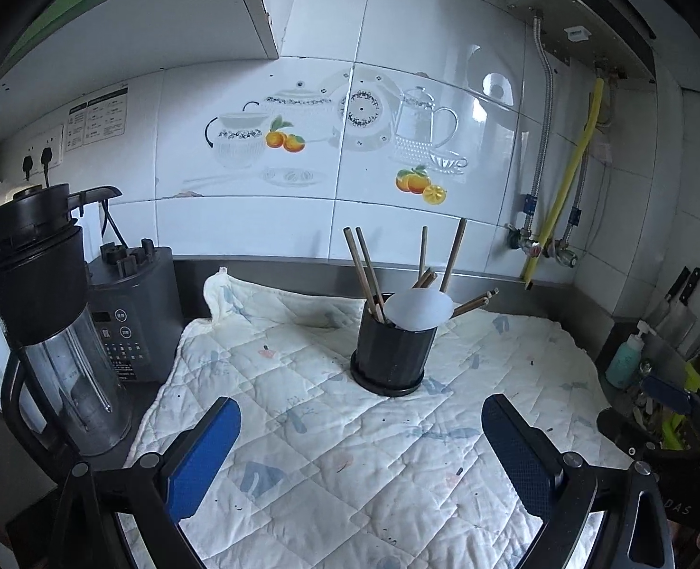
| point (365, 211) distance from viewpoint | 50.8 cm |
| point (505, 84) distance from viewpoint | 41.8 cm |
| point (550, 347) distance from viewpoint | 53.0 cm |
